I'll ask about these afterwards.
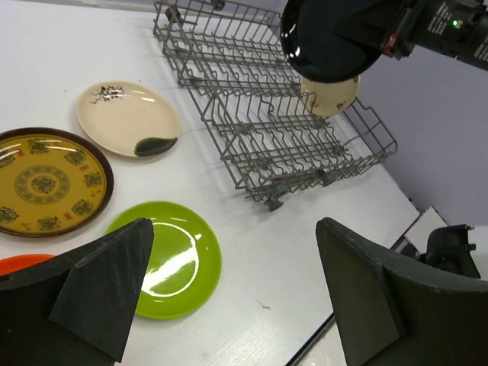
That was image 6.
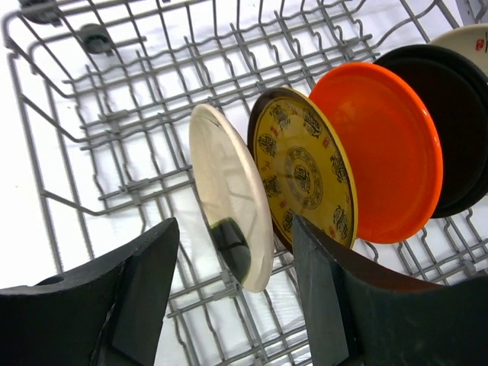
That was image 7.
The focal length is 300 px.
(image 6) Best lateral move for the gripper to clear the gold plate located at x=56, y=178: right.
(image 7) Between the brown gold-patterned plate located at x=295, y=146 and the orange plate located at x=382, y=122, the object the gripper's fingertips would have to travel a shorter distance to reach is the brown gold-patterned plate.
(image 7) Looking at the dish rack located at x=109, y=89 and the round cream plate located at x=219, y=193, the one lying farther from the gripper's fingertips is the dish rack.
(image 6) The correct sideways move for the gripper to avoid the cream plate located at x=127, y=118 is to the right.
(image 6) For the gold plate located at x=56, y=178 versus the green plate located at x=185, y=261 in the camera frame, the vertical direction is up.
